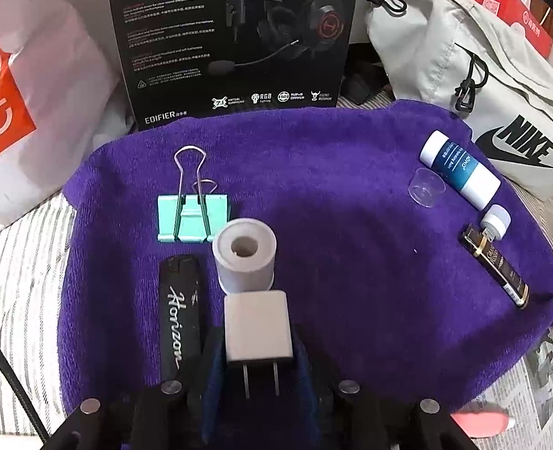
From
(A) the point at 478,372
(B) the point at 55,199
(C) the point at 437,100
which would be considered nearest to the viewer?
(A) the point at 478,372

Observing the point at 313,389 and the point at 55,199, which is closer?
the point at 313,389

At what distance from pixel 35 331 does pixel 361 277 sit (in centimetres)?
20.8

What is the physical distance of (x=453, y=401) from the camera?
0.10 m

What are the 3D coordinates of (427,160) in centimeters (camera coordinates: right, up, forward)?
(13.5, 6.2, 21.2)

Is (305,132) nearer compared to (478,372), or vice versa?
(478,372)

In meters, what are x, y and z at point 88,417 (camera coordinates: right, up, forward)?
(-0.054, -0.052, 0.048)

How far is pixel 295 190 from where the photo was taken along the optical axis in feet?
0.60

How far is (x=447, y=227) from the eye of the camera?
17.8 cm

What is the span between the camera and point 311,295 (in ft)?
0.45

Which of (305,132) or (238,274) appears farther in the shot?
(305,132)

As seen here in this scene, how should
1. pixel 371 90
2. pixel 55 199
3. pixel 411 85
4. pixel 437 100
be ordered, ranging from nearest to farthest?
pixel 55 199 → pixel 437 100 → pixel 411 85 → pixel 371 90

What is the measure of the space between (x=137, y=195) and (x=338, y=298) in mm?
141

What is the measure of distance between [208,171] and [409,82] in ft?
0.80

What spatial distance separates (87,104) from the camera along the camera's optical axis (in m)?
0.16

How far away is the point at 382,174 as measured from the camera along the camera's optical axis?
0.21m

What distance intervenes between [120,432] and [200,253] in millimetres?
105

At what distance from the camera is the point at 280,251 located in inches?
6.01

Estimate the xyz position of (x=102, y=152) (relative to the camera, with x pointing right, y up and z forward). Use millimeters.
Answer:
(-119, 56, 157)

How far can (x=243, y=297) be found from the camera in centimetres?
10.9

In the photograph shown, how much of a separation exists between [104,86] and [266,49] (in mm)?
142

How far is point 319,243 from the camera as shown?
159 mm

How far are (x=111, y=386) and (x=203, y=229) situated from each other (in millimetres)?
96
